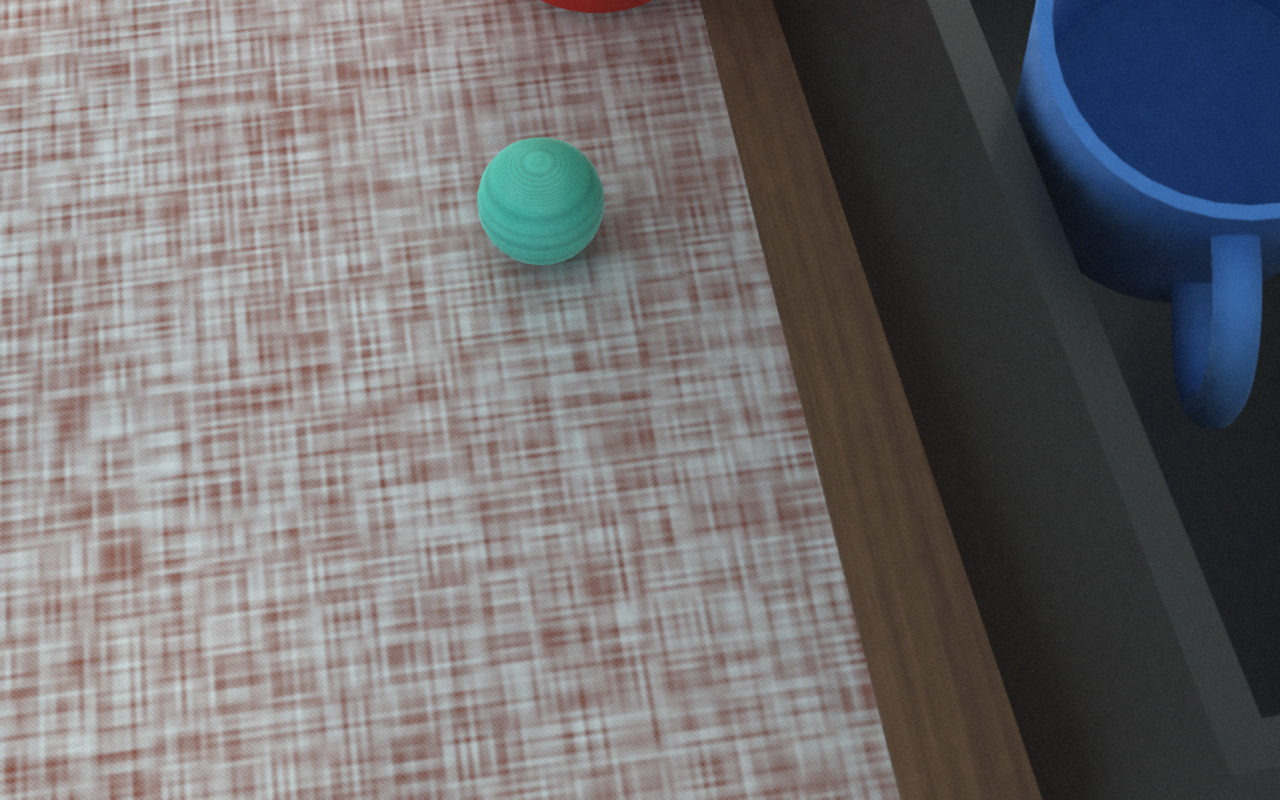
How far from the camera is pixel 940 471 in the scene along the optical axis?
529mm

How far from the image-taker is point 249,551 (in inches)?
20.80

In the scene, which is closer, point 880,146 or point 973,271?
point 973,271

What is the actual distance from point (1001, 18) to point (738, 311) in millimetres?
130

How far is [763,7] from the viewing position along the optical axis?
24.62 inches

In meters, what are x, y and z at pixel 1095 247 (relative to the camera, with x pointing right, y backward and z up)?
(0.106, -0.486, 0.036)

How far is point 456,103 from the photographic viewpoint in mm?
608

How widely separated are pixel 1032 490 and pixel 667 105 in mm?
203

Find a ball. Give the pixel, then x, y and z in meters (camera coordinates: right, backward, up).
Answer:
(540, 201), at (-0.026, -0.549, 0.052)

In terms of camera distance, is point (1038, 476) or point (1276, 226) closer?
point (1276, 226)

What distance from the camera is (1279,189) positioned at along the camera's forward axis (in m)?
0.516

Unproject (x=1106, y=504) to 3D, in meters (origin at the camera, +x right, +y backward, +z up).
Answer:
(0.091, -0.405, -0.020)

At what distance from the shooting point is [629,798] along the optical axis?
19.38 inches

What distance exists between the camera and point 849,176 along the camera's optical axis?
56.9 cm

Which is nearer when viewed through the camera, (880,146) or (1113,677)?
(1113,677)

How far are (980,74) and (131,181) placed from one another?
260 mm

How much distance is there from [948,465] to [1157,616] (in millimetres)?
135

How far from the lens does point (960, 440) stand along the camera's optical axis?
1.654 feet
